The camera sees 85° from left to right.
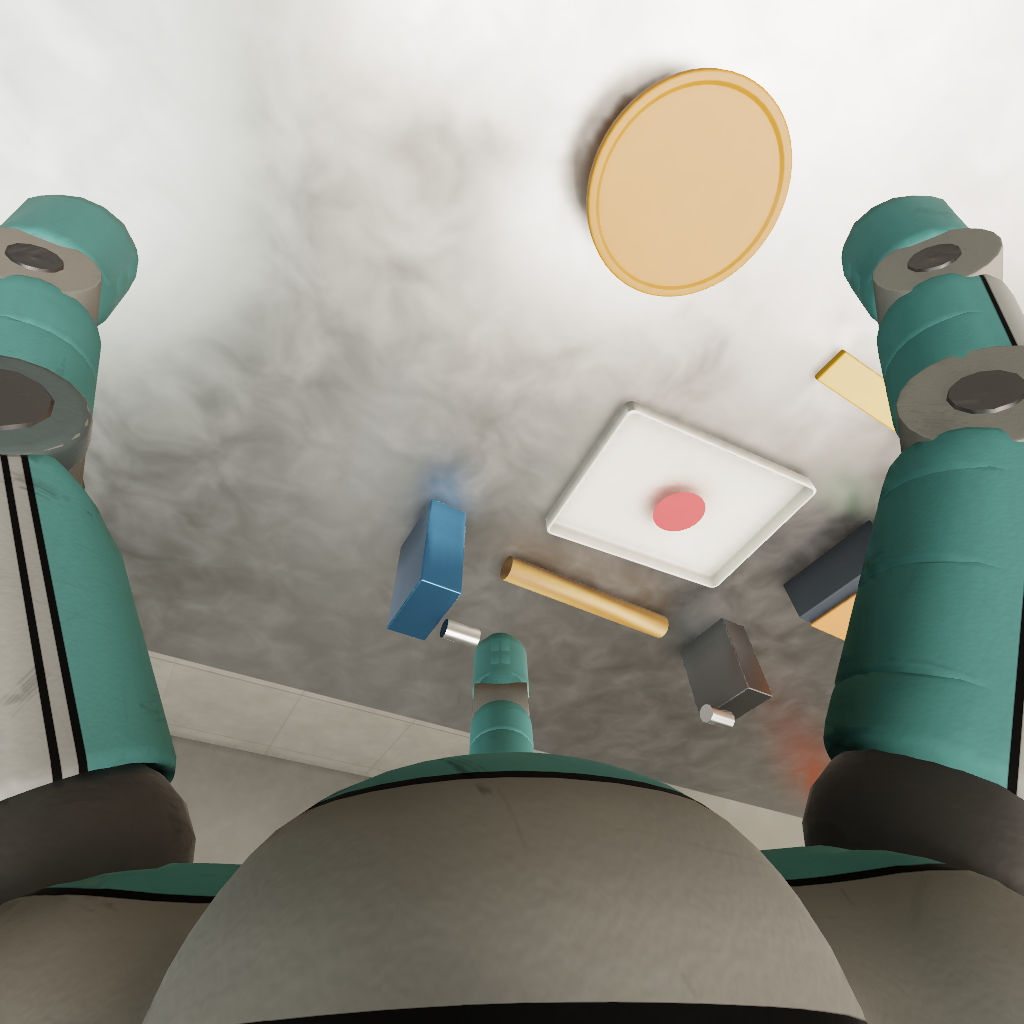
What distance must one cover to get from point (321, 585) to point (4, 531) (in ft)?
1.998

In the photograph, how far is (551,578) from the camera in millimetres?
622

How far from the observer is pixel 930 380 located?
0.086 m

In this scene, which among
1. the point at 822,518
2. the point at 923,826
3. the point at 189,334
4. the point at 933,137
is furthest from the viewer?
the point at 822,518

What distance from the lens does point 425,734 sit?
2597 mm

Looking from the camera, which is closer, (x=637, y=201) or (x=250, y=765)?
(x=637, y=201)

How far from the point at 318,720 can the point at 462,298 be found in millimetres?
2469

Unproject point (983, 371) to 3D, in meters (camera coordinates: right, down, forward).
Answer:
(0.069, -0.021, 0.082)

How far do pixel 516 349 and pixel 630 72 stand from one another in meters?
0.193

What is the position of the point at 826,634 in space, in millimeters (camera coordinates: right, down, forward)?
(413, 161, 735)

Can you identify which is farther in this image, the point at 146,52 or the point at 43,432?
the point at 146,52

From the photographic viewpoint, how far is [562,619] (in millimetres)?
700

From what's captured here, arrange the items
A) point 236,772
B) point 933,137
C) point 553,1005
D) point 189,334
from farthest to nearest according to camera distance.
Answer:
point 236,772 → point 189,334 → point 933,137 → point 553,1005

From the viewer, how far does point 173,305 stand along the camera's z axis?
0.432m

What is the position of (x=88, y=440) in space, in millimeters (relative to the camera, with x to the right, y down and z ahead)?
(-64, -11, 84)

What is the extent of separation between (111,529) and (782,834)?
2701 mm

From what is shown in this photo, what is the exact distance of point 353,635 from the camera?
710 mm

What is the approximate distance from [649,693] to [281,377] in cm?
64.8

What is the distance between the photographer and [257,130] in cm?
36.0

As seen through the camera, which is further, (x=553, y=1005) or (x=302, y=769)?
(x=302, y=769)

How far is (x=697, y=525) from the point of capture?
1.953ft

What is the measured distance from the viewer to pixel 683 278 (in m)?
0.381

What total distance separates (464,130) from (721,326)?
24.1 cm
